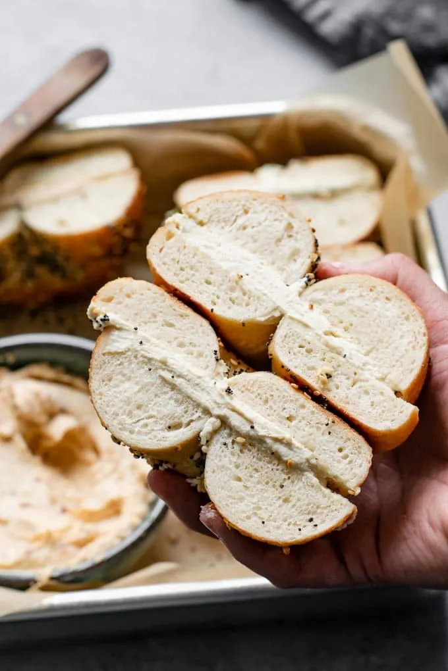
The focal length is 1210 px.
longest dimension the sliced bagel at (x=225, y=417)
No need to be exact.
10 centimetres

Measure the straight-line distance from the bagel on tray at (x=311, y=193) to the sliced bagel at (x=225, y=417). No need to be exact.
18 centimetres

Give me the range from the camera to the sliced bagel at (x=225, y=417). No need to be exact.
37 centimetres

